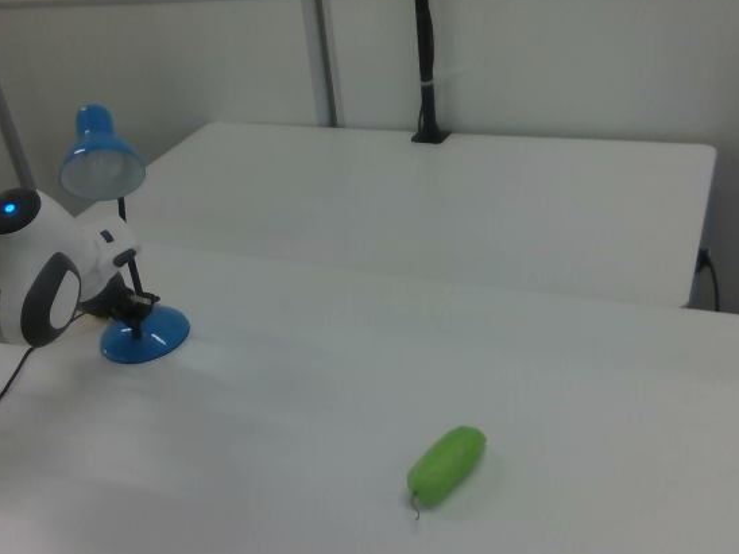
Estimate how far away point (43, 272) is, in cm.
94.5
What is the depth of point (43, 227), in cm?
93.9
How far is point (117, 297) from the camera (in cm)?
112.6
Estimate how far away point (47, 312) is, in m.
0.94
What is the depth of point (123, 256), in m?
1.07
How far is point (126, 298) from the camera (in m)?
1.15
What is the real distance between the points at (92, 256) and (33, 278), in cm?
11.4
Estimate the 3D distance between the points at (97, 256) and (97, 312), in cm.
10.5
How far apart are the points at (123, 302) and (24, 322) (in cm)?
22.9
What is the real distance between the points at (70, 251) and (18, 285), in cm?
8.5
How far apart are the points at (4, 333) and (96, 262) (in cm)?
15.7
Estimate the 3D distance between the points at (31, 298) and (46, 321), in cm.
3.2
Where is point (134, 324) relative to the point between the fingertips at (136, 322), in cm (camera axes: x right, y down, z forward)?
0.2, 0.1, -2.5
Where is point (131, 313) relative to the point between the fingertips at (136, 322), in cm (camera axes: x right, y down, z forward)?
0.4, -1.5, -5.1
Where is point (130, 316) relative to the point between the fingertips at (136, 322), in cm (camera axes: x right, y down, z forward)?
0.4, -1.1, -5.7
